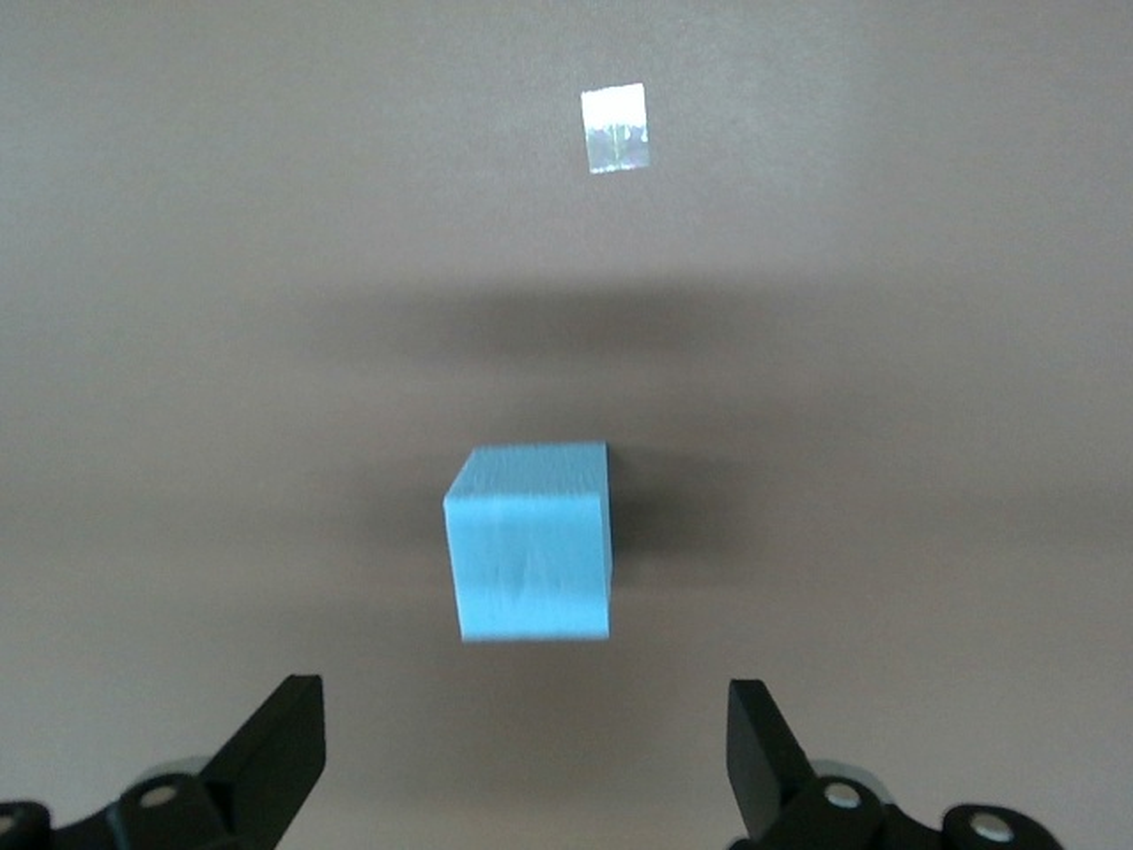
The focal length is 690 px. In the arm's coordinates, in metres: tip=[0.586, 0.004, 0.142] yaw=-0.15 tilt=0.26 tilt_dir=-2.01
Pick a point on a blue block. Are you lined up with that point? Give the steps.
Blue block: at (528, 542)
Spot straight below the gripper: (563, 509)
Error right in the picture ≈ -0.014 m
Error up in the picture ≈ -0.013 m
Picture right, in the arm's axes = (cos(yaw), sin(yaw)) = (cos(-0.15), sin(-0.15)) = (0.989, -0.149)
Picture up, in the arm's axes = (-sin(yaw), cos(yaw)) = (0.149, 0.989)
Move = error right * picture right + error up * picture up = -0.014 * (0.989, -0.149) + (-0.013) * (0.149, 0.989) = (-0.016, -0.011) m
Target = tip + move = (0.586, 0.004) + (-0.016, -0.011) = (0.570, -0.007) m
Length of the move = sqrt((-0.016)^2 + (-0.011)^2) = 0.019 m
Lined up (within 0.02 m)? 0.019 < 0.02, so yes
